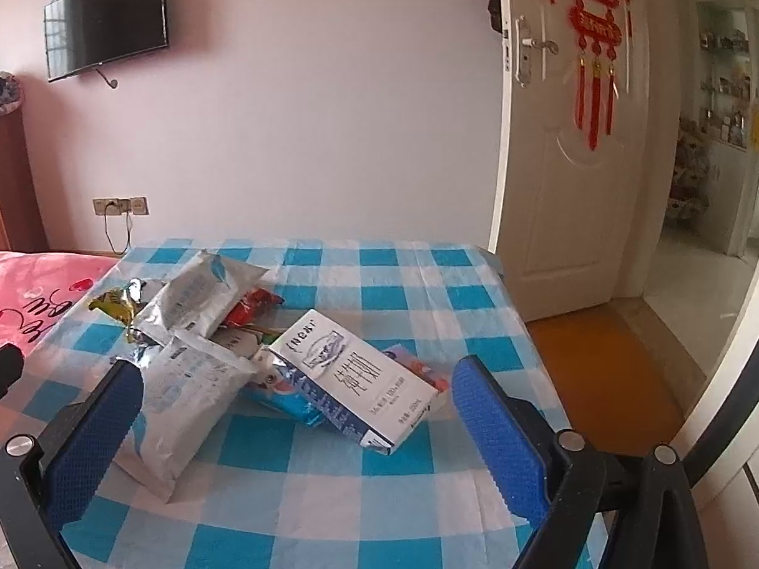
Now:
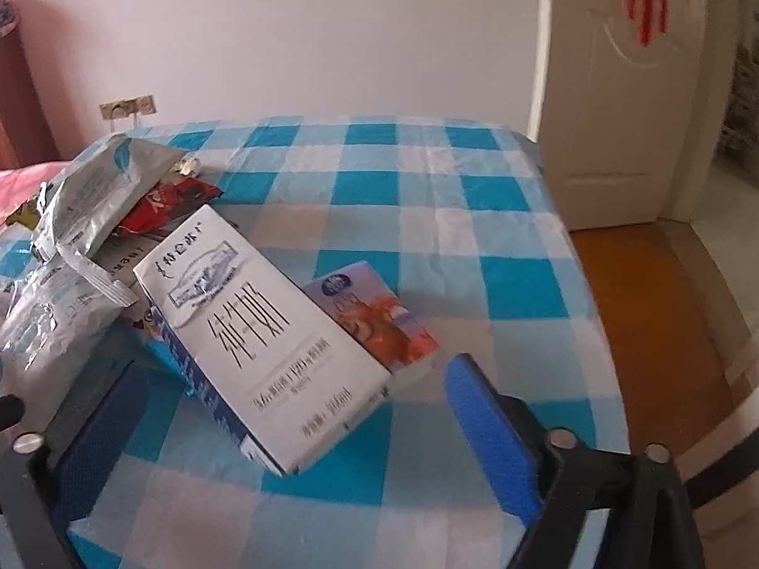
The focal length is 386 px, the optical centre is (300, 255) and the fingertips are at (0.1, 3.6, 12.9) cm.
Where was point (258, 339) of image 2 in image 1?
[366, 380]
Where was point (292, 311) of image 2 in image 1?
[382, 365]
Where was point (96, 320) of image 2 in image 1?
[235, 382]
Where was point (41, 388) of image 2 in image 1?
[190, 430]
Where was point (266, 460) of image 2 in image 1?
[381, 440]
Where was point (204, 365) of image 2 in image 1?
[337, 397]
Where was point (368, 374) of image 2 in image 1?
[427, 391]
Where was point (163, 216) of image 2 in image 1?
[249, 315]
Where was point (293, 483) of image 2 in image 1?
[380, 466]
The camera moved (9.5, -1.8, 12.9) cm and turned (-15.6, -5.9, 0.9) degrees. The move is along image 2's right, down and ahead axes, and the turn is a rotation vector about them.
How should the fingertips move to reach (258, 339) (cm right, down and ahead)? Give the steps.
In image 1: (366, 380)
Lens distortion: small
With the camera's turn undone = (366, 380) rotated by (15.6, 5.9, -0.9) degrees = (405, 271)
Disparity in x = 405 - 258 = 147 px
Pixels from centre = 405 - 300 = 105 px
Depth = (focal length * move right - pixels from centre * move ahead) / disparity = (386 * 9.5 - 105 * 12.9) / 147 = (3667 - 1354.5) / 147 = 2312.5 / 147 = 15.7 cm
Right of the camera = (x - centre x) * depth / focal length = (258 - 300) * 15.7 / 386 = -1.7 cm
Down from the camera = (y - centre y) * depth / focal length = (339 - 255) * 15.7 / 386 = 3.4 cm
Offset = (right, down, depth) - fingertips = (-1.7, 3.4, 15.7) - (0.1, 3.6, 12.9) = (-1.8, -0.2, 2.8) cm
Would the fingertips close on that exact spot? no
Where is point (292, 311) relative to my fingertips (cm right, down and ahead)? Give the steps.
In image 1: (382, 365)
Lens distortion: small
With the camera's turn undone = (382, 365) rotated by (15.6, 5.9, -0.9) degrees = (422, 257)
Disparity in x = 422 - 292 = 130 px
Pixels from centre = 422 - 300 = 122 px
Depth = (focal length * move right - pixels from centre * move ahead) / disparity = (386 * 9.5 - 122 * 12.9) / 130 = (3667 - 1573.8) / 130 = 2093.2 / 130 = 16.1 cm
Right of the camera = (x - centre x) * depth / focal length = (292 - 300) * 16.1 / 386 = -0.3 cm
Down from the camera = (y - centre y) * depth / focal length = (311 - 255) * 16.1 / 386 = 2.3 cm
Offset = (right, down, depth) - fingertips = (-0.3, 2.3, 16.1) - (0.1, 3.6, 12.9) = (-0.4, -1.3, 3.2) cm
Would the fingertips close on that exact spot? no
